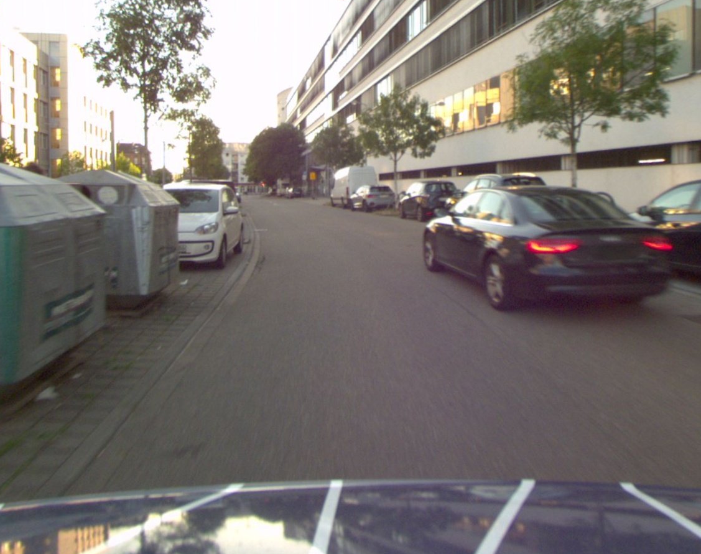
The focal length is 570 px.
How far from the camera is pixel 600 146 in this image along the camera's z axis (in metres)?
18.3

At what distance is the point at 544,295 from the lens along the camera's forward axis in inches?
211

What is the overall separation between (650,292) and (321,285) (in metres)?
4.89

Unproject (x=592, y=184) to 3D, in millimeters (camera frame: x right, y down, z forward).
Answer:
(8107, -3146, 18939)

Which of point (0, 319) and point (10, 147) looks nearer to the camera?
point (0, 319)

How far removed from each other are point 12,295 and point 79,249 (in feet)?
3.15

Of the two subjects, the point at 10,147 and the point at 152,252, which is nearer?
the point at 152,252

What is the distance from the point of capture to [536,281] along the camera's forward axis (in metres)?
5.48

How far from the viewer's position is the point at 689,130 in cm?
1477

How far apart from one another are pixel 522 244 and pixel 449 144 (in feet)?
87.3

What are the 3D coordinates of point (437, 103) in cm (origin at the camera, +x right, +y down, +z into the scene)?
(534, -1068, 3382)

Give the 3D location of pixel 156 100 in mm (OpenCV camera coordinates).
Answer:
(-4833, -4390, 13500)

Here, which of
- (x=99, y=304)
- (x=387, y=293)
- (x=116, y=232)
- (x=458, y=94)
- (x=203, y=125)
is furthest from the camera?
(x=458, y=94)

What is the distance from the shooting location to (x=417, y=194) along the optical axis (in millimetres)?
21212

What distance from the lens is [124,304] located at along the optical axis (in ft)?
19.8

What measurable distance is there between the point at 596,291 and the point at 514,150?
20.3 meters

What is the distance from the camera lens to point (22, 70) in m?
69.9

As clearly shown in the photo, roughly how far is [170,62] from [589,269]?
957cm

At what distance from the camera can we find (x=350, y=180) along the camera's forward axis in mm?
33363

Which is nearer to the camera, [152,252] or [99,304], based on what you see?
[99,304]

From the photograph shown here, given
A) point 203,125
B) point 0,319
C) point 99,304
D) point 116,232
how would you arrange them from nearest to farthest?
point 0,319
point 99,304
point 116,232
point 203,125

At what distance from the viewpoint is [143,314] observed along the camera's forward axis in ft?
22.0

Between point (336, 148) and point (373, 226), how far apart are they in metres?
22.0
